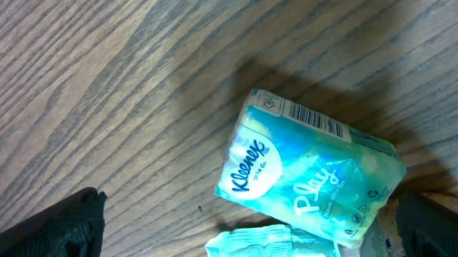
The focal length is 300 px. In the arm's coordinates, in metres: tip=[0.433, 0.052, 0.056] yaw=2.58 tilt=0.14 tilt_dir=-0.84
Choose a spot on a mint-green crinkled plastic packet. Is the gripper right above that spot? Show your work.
Mint-green crinkled plastic packet: pixel (311, 172)
Spot straight below the gripper: (268, 147)
Offset right in the picture ≈ 0.019 m
Offset up in the picture ≈ -0.011 m
Picture right, in the arm's axes = (cos(yaw), sin(yaw)) = (cos(2.58), sin(2.58)) = (-0.846, 0.533)
Picture up, in the arm's axes = (-sin(yaw), cos(yaw)) = (-0.533, -0.846)
Move = offset right * picture right + offset up * picture up = 0.019 * (-0.846, 0.533) + (-0.011) * (-0.533, -0.846) = (-0.010, 0.019) m
Target = tip + move = (0.433, 0.052) + (-0.010, 0.019) = (0.423, 0.071) m
Length of the move = sqrt((-0.010)^2 + 0.019^2) = 0.021 m
Lined up (within 0.02 m)? 0.021 >= 0.02, so no
